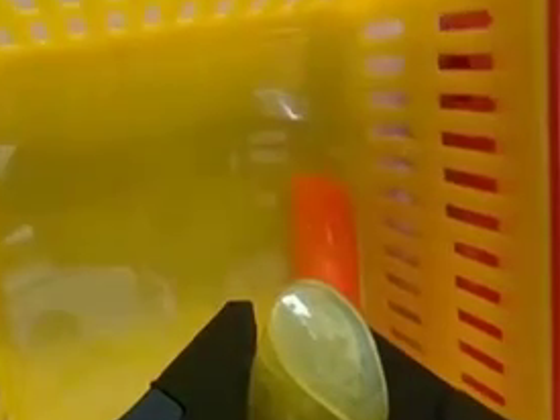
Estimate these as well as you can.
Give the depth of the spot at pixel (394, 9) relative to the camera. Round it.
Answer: Approx. 13 centimeters
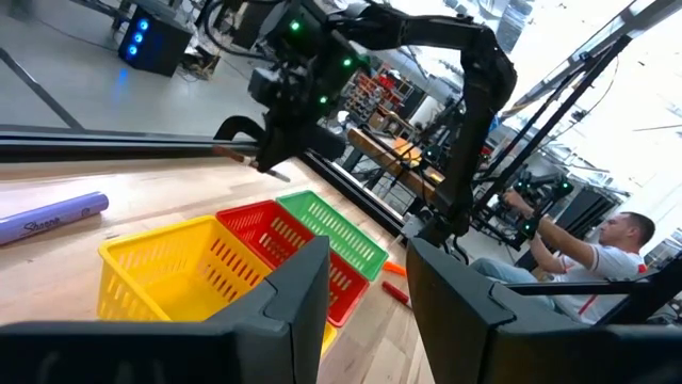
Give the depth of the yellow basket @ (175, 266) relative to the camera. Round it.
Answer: Approx. 29 centimeters
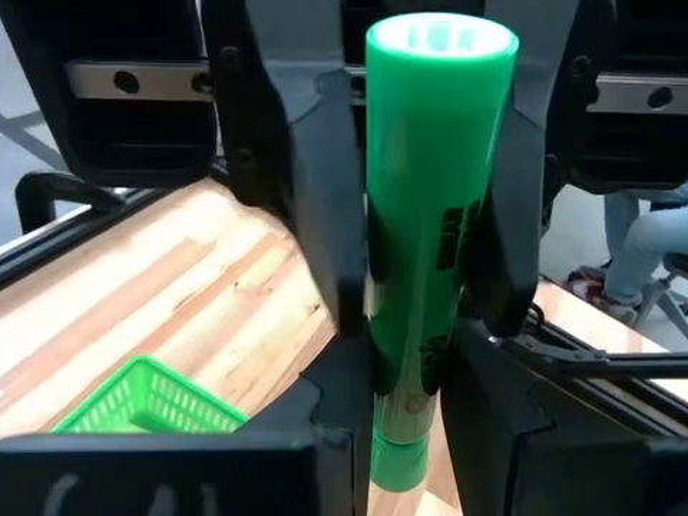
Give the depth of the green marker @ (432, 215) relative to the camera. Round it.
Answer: Approx. 6 centimeters
